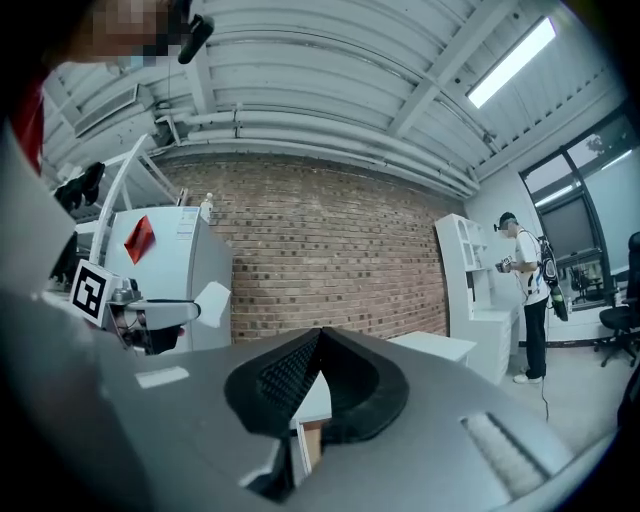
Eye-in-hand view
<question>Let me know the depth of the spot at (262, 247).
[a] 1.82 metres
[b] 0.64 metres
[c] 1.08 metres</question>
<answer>[c] 1.08 metres</answer>
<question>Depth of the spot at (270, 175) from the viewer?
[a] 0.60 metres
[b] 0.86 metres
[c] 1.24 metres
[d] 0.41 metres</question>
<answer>[c] 1.24 metres</answer>
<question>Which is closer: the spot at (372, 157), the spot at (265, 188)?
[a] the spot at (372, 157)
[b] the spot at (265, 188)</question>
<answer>[b] the spot at (265, 188)</answer>
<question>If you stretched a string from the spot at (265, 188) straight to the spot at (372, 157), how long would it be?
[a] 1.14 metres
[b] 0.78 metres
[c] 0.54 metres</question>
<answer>[a] 1.14 metres</answer>
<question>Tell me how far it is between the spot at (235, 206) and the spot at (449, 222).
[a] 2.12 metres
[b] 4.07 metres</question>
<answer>[a] 2.12 metres</answer>
